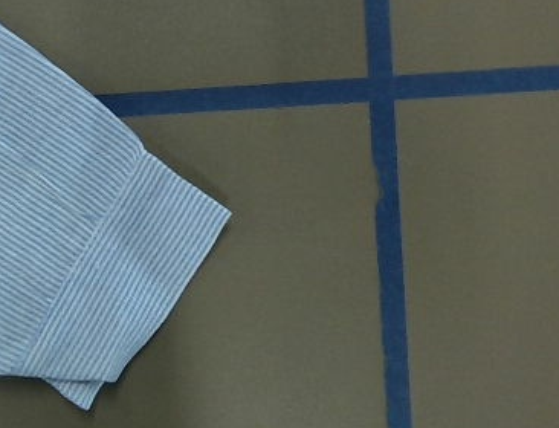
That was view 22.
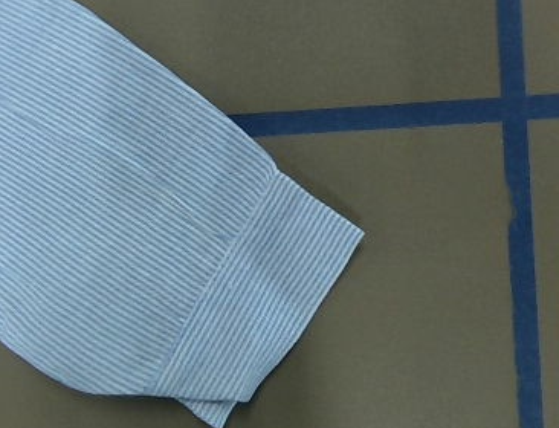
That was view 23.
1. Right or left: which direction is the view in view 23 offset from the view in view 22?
left
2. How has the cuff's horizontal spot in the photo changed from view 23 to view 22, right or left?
left
